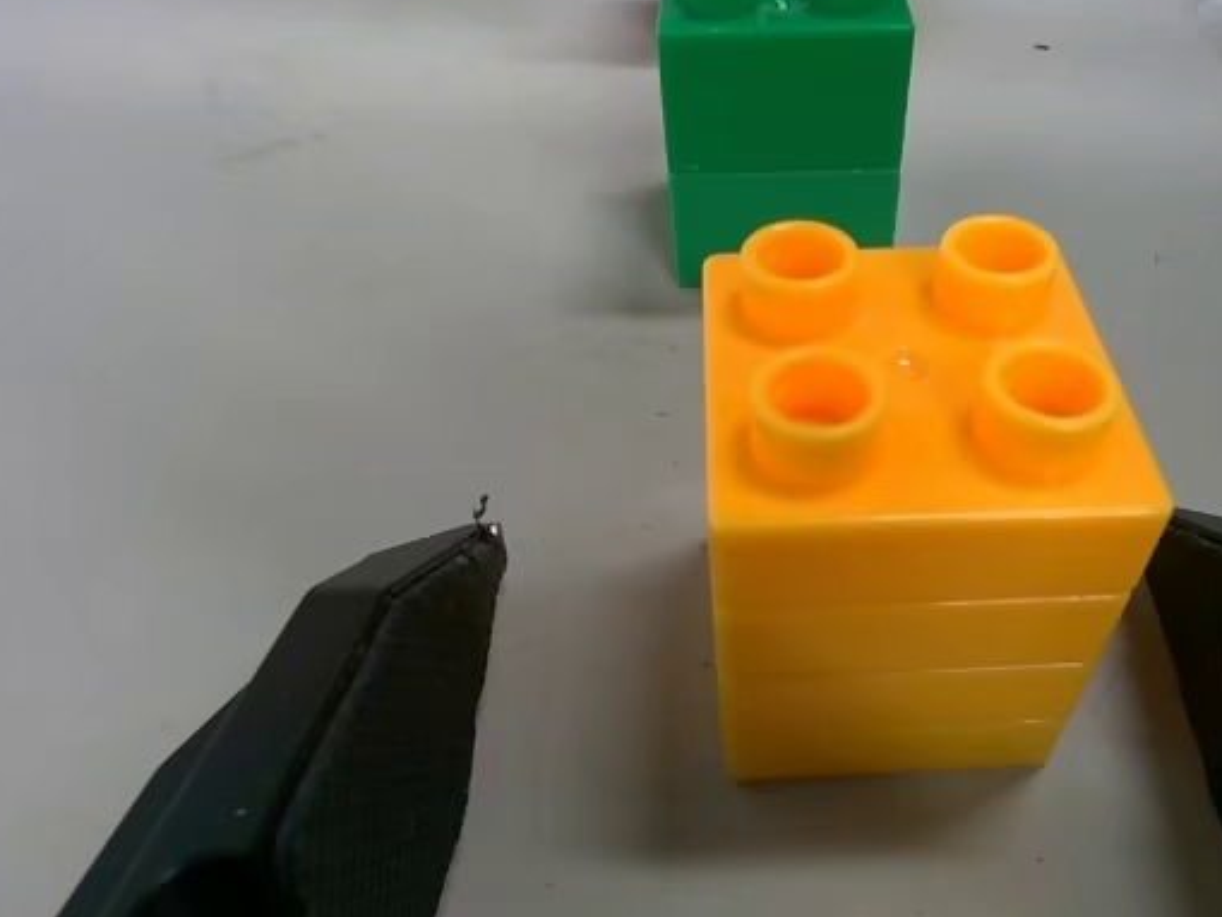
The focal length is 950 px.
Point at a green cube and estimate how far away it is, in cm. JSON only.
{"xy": [781, 30], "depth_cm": 11.4}
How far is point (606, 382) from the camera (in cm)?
12.7
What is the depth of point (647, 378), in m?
0.13
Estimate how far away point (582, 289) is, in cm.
14.1
